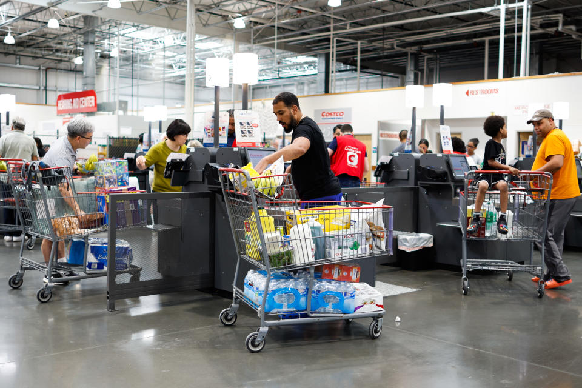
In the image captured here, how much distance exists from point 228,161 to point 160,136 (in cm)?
579

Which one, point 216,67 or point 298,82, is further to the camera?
point 298,82

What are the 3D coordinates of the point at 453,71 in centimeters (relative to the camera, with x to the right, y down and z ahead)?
(673, -508, 2253)

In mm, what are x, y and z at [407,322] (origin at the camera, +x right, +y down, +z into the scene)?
(848, 941, 3979)

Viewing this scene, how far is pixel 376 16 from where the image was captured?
50.1 feet

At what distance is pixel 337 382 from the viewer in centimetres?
281

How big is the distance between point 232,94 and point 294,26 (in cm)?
298

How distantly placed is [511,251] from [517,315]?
1.56 metres

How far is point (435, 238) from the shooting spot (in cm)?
604

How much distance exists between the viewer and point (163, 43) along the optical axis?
1806cm

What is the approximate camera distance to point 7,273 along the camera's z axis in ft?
17.7

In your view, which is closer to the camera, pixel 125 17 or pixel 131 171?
pixel 131 171

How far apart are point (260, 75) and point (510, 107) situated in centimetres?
1334

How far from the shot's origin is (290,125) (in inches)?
142

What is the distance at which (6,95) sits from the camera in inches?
343

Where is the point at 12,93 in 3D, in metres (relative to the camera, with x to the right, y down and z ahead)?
(-12.46, -4.51, 24.36)

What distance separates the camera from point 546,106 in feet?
35.9

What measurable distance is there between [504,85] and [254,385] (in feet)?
35.0

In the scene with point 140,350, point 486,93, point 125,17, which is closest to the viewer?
point 140,350

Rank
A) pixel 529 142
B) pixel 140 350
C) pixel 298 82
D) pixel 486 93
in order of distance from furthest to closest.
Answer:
pixel 298 82
pixel 486 93
pixel 529 142
pixel 140 350

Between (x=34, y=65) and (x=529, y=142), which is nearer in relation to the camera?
(x=529, y=142)

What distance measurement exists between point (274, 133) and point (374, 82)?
10.3 metres

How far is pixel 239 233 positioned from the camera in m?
3.69
